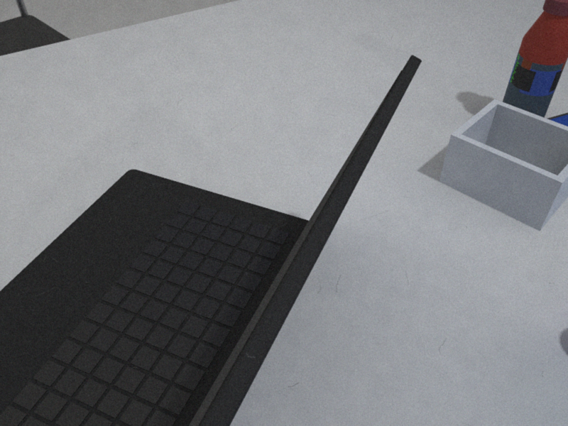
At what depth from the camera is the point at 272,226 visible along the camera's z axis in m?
0.473

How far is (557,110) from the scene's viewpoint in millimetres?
633

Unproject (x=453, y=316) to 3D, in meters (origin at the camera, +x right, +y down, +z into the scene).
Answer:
(0.137, 0.084, 0.412)

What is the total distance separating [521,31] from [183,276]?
0.681 metres

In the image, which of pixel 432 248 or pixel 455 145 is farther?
pixel 455 145

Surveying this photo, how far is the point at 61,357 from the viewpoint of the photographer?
0.375 metres

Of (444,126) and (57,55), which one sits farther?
(57,55)

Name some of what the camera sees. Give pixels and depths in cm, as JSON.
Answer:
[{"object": "laptop", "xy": [162, 299], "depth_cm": 41.2}]

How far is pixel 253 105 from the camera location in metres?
0.652

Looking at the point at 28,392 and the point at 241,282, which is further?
the point at 241,282

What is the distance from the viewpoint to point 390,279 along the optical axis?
44.1cm

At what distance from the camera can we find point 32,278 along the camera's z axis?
0.432 m

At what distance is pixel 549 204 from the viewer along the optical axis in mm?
459

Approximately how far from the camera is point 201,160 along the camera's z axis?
22.37 inches

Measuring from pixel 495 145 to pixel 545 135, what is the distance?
0.056 metres

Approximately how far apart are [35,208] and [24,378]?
0.672 ft

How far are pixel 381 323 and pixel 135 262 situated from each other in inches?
8.47

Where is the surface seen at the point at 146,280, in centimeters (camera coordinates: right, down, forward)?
(-11.6, 5.7, 42.7)
